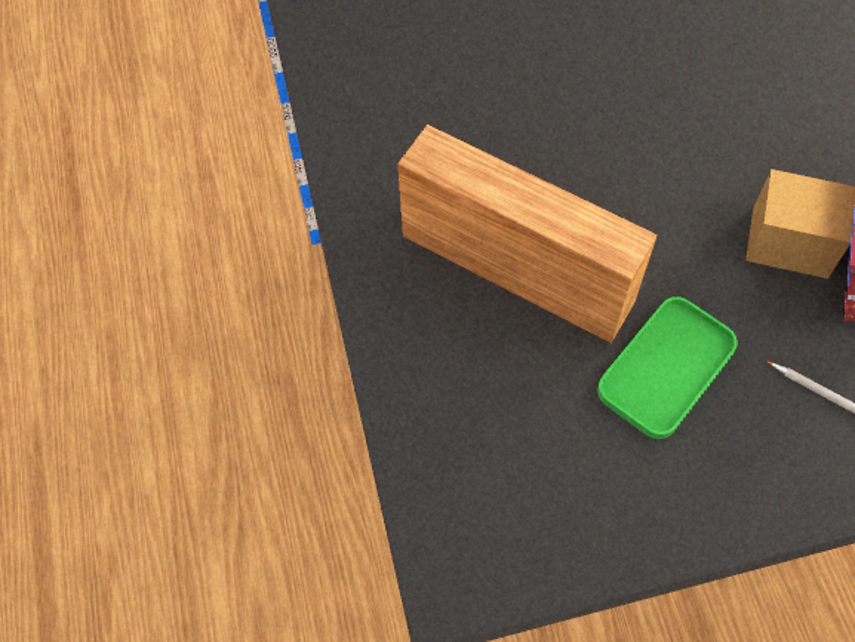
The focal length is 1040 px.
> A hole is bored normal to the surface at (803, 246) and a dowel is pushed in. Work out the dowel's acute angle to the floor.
around 0°
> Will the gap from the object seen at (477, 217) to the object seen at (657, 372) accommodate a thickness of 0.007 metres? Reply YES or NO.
YES
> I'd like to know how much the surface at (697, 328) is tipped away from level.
around 0°
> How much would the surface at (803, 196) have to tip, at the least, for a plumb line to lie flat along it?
around 90°
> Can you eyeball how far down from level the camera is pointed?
around 63°
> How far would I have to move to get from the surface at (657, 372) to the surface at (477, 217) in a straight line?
around 0.211 metres
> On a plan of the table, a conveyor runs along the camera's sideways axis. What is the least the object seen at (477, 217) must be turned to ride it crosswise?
around 57°
